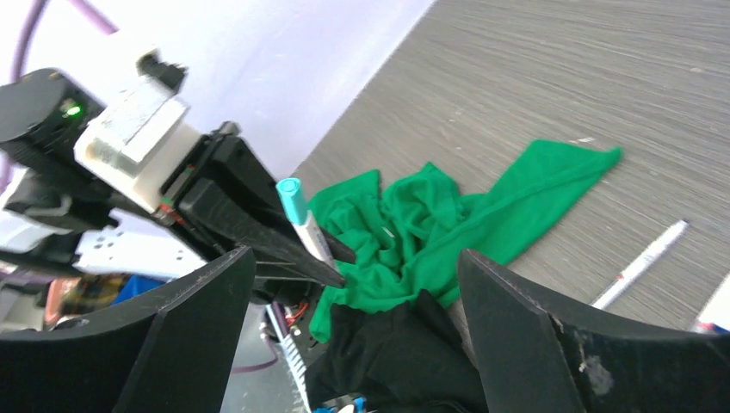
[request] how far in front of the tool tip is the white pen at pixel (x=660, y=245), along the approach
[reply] 11.4 centimetres
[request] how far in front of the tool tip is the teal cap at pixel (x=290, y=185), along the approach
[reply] 5.5 centimetres
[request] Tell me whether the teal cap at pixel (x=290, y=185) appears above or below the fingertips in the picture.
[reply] above
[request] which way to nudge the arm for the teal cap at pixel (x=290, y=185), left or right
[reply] left
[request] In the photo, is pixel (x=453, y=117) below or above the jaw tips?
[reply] above
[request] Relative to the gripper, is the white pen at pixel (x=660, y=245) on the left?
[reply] no
